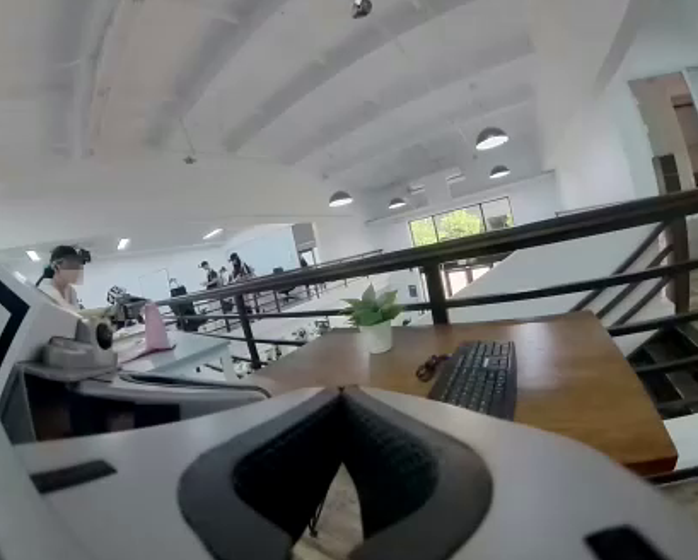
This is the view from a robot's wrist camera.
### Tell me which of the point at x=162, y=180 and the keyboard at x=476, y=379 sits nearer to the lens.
The keyboard at x=476, y=379.

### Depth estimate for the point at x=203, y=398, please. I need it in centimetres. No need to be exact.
Approximately 12 cm.

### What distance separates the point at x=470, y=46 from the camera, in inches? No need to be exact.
Approximately 108 in.

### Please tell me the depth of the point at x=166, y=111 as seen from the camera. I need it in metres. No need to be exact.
Approximately 2.70 m.

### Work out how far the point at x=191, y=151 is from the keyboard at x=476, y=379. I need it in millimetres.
Approximately 5107 mm.

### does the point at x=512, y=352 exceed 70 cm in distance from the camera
Nope.

